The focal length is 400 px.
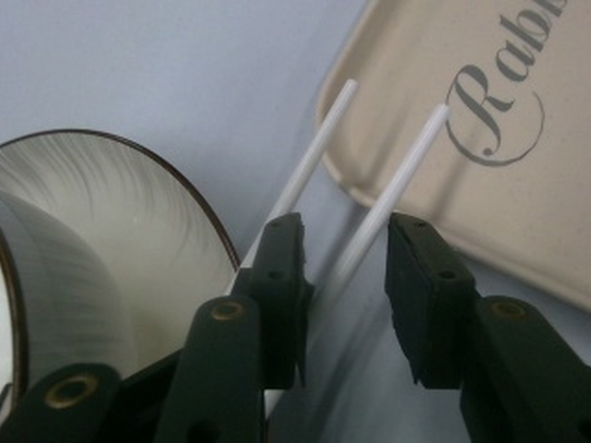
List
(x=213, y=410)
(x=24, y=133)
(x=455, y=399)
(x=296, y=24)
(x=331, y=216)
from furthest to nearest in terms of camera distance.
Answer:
(x=24, y=133), (x=296, y=24), (x=331, y=216), (x=455, y=399), (x=213, y=410)

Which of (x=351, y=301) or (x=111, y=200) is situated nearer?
(x=351, y=301)

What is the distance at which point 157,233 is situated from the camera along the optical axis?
148 mm

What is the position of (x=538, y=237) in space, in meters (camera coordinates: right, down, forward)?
(0.071, 0.005, 0.114)

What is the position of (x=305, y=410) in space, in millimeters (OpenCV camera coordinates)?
(3, 60, 126)

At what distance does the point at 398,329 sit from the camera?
8.9cm

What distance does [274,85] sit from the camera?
159mm

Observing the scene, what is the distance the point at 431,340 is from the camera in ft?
0.238

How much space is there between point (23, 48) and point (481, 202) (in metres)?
0.237

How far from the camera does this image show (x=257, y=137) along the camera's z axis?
0.512ft

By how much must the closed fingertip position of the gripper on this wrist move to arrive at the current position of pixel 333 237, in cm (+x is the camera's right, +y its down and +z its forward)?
(0.0, -0.2, 2.3)

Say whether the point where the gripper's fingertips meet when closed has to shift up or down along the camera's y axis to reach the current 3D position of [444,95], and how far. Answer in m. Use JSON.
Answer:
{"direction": "up", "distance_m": 0.050}

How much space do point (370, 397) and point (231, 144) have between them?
4.09 inches

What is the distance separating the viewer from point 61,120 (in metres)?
0.192

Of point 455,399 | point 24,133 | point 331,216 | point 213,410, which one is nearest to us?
point 213,410

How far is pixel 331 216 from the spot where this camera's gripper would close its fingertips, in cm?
2.7

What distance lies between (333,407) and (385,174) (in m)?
0.076

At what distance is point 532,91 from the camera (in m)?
0.124

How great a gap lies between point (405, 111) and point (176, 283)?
100mm

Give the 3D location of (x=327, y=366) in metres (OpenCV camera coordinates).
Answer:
(0.010, 0.046, 0.127)

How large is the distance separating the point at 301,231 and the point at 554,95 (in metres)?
0.094

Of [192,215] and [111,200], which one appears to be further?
[111,200]

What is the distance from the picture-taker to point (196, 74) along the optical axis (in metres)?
0.173

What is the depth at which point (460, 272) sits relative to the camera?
7.3cm

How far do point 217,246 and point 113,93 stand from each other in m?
0.110

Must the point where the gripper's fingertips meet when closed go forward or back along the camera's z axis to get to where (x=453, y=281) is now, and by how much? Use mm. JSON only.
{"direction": "back", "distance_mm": 43}
